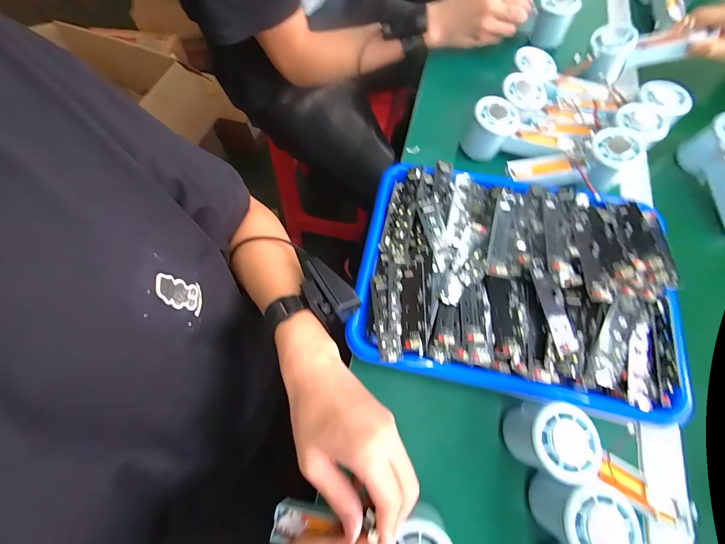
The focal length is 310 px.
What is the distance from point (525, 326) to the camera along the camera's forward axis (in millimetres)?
311

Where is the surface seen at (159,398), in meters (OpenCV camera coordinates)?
(-0.145, 0.090, 0.223)

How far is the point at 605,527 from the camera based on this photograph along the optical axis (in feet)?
0.779

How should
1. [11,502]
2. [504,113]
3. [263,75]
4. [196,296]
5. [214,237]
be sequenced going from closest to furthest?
[11,502] < [196,296] < [214,237] < [504,113] < [263,75]

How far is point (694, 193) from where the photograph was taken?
0.444 metres

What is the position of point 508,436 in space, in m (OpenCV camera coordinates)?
(0.143, 0.161, 0.304)

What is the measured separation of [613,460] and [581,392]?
0.192 feet

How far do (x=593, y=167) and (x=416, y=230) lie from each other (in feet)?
0.798

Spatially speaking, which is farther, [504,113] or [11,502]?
[504,113]

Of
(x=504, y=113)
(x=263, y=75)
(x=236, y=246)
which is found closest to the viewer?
(x=236, y=246)

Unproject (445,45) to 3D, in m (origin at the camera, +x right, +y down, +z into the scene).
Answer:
(0.135, -0.367, 0.504)

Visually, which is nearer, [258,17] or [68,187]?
[68,187]

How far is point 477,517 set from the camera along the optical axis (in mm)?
314

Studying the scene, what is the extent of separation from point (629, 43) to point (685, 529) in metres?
0.572

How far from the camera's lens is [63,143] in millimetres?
174

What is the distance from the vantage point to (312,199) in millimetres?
1009

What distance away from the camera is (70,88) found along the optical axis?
181mm

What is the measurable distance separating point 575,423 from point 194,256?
0.352m

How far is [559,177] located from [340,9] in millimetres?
613

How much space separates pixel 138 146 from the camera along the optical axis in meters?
0.209

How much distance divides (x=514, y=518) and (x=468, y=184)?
35.0cm

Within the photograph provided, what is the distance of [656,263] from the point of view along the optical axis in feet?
1.048

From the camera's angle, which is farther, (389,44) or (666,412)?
(389,44)
